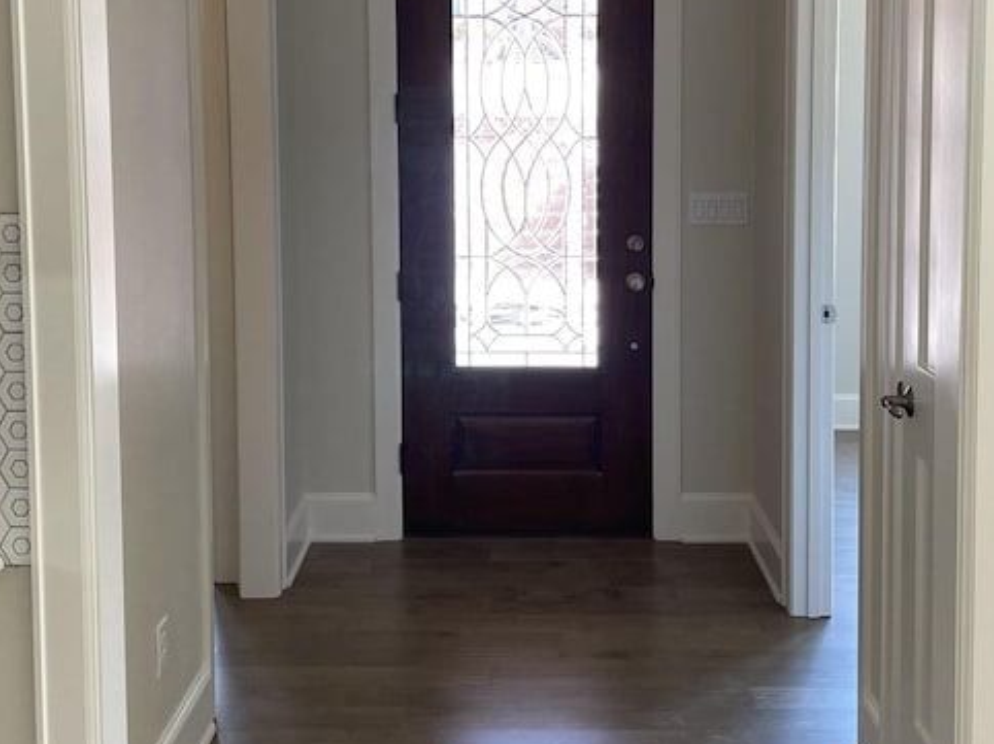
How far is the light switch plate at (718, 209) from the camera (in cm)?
418.4
